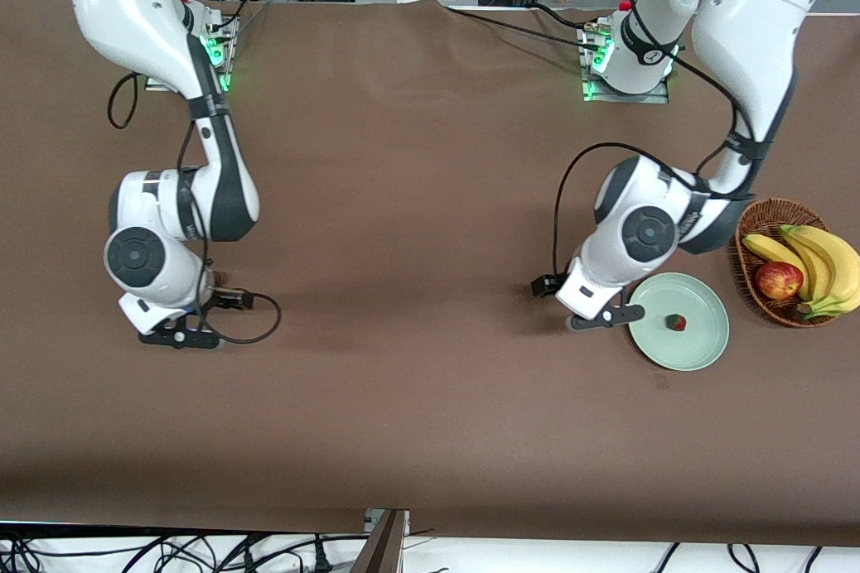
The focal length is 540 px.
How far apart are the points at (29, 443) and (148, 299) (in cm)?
57.3
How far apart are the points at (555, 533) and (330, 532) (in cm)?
39.7
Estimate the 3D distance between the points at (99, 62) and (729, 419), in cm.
156.8
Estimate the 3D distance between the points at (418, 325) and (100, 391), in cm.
62.5
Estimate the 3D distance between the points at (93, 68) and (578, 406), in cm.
132.3
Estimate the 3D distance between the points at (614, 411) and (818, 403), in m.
0.391
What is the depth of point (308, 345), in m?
1.063
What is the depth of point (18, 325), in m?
1.081
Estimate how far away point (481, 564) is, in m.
0.946
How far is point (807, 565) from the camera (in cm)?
94.6
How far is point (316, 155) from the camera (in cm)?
120.0
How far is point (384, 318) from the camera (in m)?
1.084
